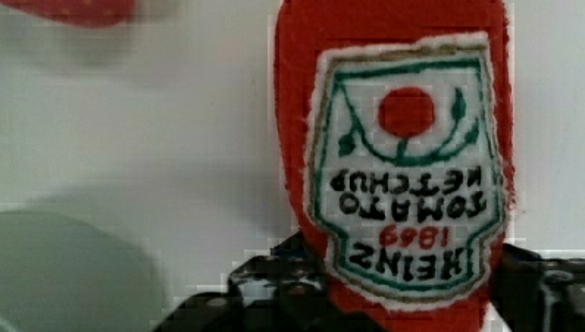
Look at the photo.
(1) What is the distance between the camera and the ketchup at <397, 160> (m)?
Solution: Approximately 0.113 meters.
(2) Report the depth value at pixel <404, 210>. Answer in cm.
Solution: 11.6 centimeters, roughly.
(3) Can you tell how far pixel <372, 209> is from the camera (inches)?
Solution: It's 4.6 inches away.
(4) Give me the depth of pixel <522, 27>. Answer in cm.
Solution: Pixel <522, 27> sits about 17.2 centimeters away.
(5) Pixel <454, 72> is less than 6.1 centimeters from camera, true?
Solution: No
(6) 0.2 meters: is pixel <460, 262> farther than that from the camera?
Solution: No
